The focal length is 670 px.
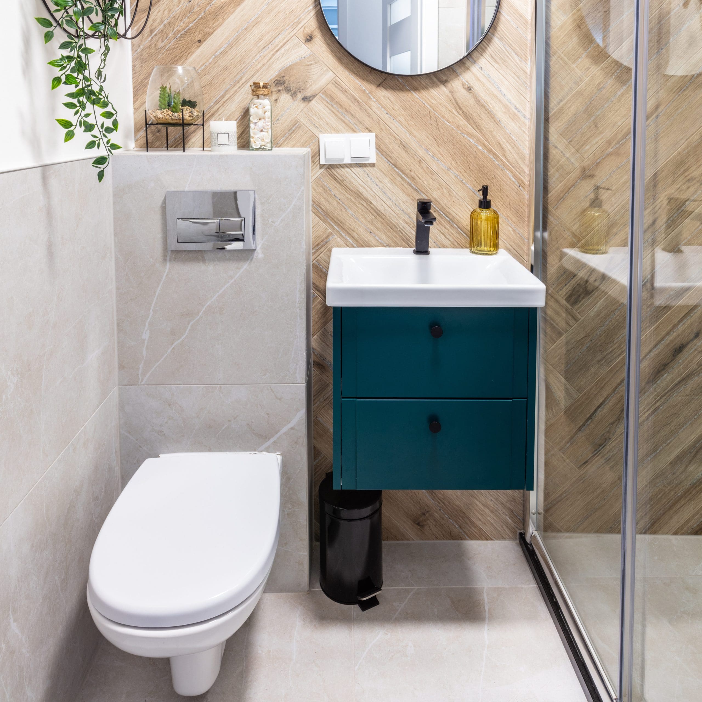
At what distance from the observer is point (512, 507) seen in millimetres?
2121

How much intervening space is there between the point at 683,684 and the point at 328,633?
0.88 m

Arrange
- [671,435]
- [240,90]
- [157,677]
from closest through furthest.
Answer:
[671,435]
[157,677]
[240,90]

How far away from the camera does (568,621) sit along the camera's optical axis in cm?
171

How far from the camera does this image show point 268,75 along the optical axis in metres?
1.87

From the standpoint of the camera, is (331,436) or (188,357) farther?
(331,436)

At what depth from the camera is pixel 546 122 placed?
5.88ft

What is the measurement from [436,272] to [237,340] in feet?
1.87

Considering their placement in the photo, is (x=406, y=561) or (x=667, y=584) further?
(x=406, y=561)

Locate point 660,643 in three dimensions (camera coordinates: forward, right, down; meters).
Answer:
(1.19, 0.55, 0.52)

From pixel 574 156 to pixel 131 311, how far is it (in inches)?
45.7

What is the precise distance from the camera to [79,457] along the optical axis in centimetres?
149

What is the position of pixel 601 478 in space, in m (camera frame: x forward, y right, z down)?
(1.47, 0.55, 0.28)

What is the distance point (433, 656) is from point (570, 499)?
0.52 m

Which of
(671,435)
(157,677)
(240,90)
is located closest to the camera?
(671,435)

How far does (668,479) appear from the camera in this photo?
1.14m

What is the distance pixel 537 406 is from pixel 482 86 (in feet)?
3.00

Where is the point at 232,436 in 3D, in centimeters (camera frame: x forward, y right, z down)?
(178, -32, 23)

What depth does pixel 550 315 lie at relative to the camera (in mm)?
1786

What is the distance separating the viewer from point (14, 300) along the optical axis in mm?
1189

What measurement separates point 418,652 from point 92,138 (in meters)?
1.45

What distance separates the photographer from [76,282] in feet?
4.80
